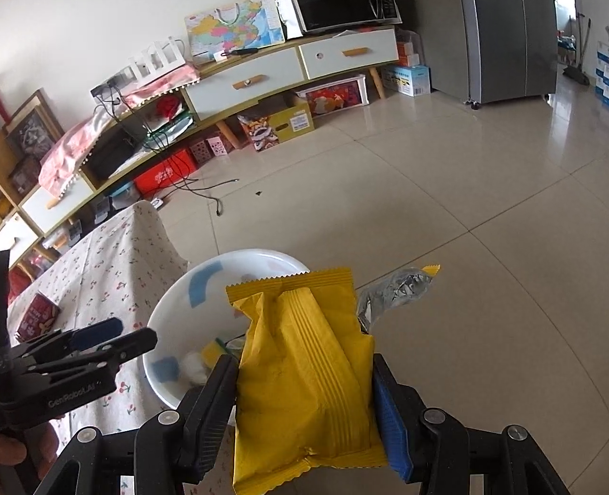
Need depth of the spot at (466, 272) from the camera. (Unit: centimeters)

57.3 centimeters

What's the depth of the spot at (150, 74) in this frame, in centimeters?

101.4 centimeters

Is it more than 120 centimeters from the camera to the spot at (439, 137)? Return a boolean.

False

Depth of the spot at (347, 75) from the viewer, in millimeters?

1206 millimeters

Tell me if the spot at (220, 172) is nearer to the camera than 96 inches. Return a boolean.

True

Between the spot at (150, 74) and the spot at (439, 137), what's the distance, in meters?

1.228 meters

